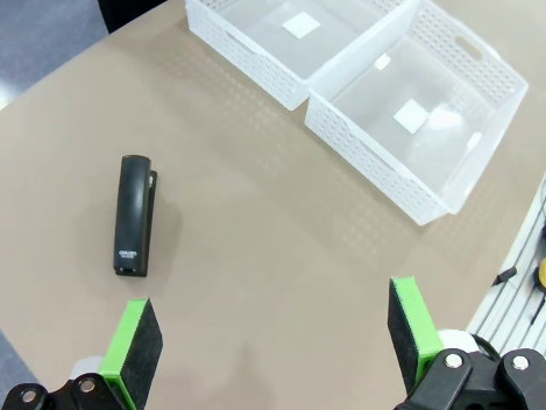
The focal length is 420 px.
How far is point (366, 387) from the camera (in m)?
0.39
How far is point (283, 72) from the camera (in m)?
0.47
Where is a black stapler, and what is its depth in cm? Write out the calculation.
Location: (136, 195)
Opposite edges: (128, 275), (140, 156)
Span in pixels = √((140 - 128)² + (275 - 156)²) = 120 px
Actual span ≈ 11.8 cm
Depth = focal length · actual span / span in pixels = 420 · 11.8 / 120 = 41.3 cm
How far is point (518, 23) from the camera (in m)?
0.69
